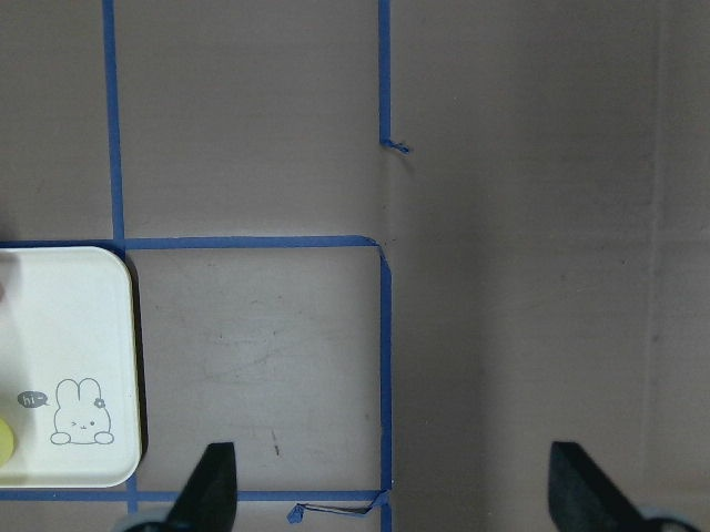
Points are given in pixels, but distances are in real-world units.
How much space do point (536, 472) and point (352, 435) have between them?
0.177 meters

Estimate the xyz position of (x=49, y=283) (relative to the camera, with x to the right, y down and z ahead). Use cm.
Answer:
(-28.2, 1.6, 46.5)

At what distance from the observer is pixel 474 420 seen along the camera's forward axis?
47.6 cm

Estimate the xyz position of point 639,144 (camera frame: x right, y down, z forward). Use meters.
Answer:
(0.247, -0.107, 0.451)

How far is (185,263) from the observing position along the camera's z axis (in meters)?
0.463

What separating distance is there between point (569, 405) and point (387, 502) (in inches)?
7.60

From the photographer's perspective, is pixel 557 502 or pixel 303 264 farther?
pixel 303 264

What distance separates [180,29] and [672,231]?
1.542ft

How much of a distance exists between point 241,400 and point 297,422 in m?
0.056

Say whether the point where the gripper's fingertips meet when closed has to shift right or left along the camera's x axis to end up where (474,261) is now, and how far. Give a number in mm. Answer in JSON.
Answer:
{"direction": "right", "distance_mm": 91}

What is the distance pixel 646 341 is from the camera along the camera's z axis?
0.469m

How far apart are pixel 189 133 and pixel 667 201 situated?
0.429m

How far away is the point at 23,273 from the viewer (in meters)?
0.464

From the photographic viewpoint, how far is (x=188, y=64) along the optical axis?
17.59 inches

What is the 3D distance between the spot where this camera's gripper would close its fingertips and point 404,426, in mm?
330

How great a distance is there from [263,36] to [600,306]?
384 mm

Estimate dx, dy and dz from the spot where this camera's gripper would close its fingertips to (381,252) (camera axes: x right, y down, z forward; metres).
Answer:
(0.007, -0.070, 0.300)

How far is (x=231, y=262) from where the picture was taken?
463 millimetres

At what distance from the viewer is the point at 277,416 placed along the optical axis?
477mm

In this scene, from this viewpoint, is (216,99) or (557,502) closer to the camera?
(557,502)

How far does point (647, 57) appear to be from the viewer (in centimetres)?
44.4

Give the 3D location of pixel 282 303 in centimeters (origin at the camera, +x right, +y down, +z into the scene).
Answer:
(-7.0, 3.4, 46.6)

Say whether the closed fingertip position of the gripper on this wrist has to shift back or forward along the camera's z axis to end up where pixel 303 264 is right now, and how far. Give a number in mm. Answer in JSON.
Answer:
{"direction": "forward", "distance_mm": 302}

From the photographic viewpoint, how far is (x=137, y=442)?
477 mm
